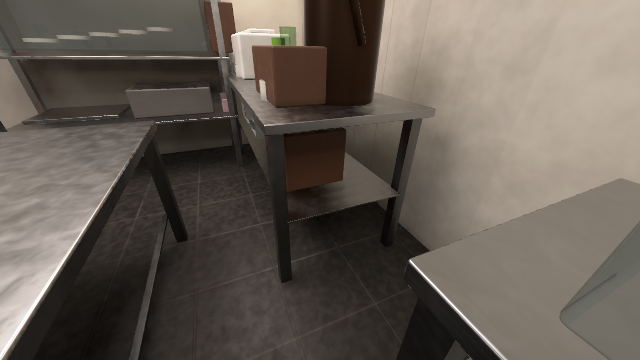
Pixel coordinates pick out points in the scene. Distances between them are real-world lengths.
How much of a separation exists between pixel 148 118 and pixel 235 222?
1321 mm

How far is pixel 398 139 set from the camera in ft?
5.27

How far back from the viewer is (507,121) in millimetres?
982

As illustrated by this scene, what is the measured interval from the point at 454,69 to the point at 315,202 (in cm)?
95.3

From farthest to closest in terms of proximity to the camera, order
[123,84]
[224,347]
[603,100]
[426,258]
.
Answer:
[123,84], [224,347], [603,100], [426,258]

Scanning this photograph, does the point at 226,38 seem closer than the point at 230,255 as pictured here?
No

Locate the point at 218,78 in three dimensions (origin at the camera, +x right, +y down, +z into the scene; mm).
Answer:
(-1151, -1151, 2662)

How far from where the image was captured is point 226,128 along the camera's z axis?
2942 millimetres

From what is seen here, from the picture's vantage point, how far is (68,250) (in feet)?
1.51

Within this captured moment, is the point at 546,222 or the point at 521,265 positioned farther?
the point at 546,222

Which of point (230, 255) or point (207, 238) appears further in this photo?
point (207, 238)

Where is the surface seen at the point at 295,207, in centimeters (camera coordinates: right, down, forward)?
(-12.4, 13.9, 118.6)

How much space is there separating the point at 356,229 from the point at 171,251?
1.22 m

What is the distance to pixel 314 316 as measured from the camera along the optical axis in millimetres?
1138

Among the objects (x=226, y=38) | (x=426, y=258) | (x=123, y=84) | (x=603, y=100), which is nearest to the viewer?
(x=426, y=258)

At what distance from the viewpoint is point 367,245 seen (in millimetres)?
1555

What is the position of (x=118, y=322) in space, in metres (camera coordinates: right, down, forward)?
(-0.941, 0.665, 1.096)

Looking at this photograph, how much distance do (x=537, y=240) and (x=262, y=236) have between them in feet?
4.88

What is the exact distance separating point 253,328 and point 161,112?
1.98 meters

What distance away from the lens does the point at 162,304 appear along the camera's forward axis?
3.858 ft

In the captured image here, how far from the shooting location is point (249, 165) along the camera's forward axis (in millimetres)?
2562

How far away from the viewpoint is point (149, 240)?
155.7 cm

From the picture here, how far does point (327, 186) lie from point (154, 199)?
155.6 centimetres
